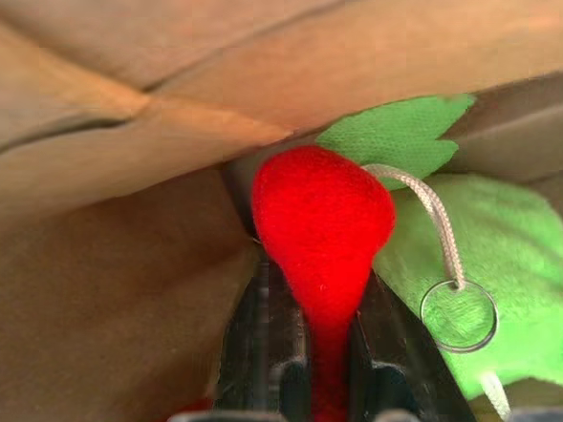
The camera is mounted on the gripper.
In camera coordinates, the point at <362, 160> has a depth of 4 in.
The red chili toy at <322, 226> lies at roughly 3 in from the camera.
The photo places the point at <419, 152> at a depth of 4 in.
